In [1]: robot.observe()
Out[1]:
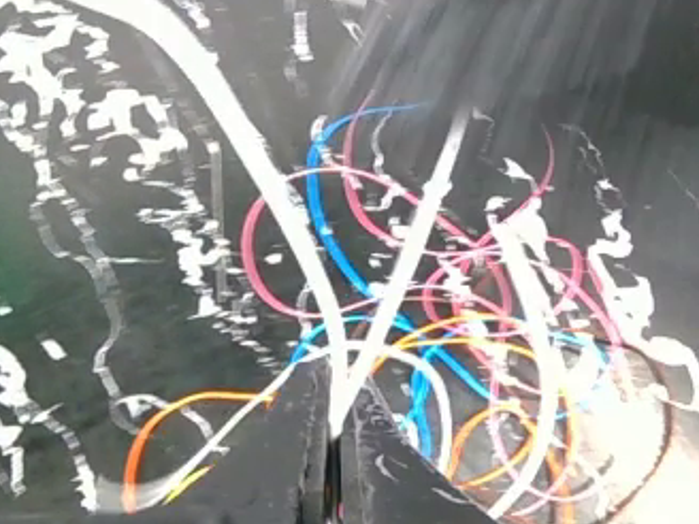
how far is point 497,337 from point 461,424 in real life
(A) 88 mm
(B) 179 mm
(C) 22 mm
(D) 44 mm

D

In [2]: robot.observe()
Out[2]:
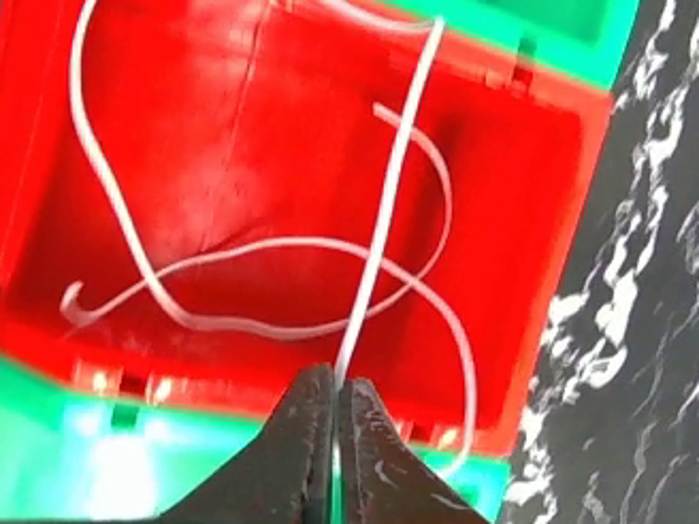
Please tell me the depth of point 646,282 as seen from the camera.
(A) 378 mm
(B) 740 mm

A

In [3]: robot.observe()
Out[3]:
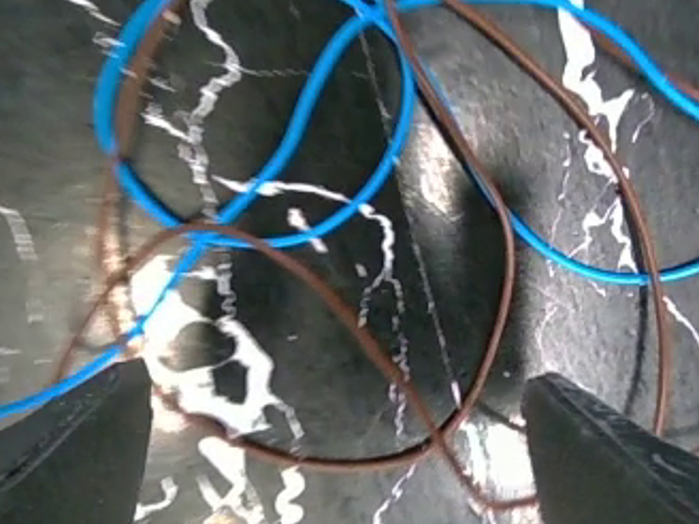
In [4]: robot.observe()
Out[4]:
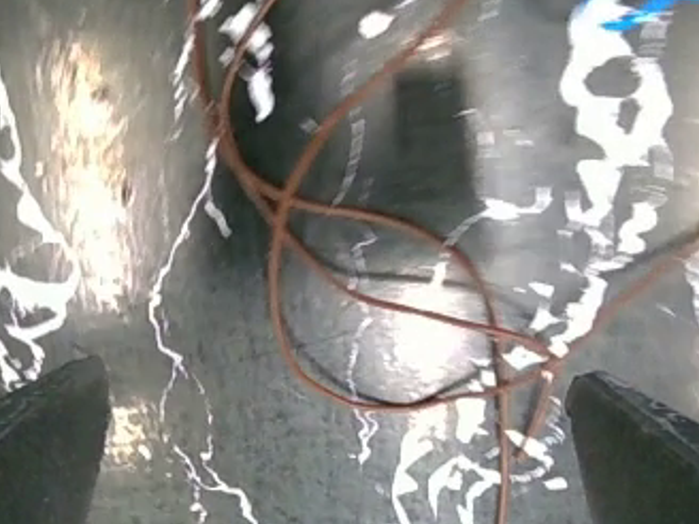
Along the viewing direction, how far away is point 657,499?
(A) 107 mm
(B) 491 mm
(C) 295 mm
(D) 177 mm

A

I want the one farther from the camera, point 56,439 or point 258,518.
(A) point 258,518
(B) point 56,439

A

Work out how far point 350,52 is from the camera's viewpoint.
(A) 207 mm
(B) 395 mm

A

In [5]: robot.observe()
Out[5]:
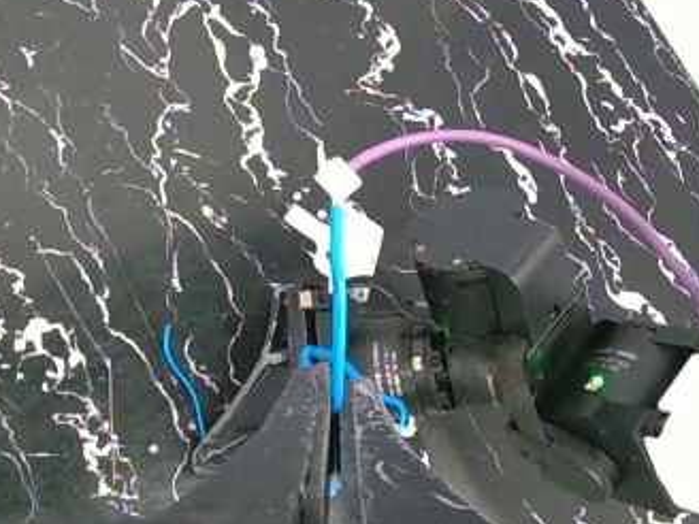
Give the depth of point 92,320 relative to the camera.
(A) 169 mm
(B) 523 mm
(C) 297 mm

B

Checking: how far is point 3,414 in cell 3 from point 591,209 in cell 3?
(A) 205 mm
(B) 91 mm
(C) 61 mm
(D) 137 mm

D

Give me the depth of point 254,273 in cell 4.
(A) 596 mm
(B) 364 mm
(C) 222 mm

C

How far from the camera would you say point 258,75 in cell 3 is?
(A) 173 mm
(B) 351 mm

A

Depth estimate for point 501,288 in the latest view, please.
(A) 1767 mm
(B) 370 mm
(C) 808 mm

B

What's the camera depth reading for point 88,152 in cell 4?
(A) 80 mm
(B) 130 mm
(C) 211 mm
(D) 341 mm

C

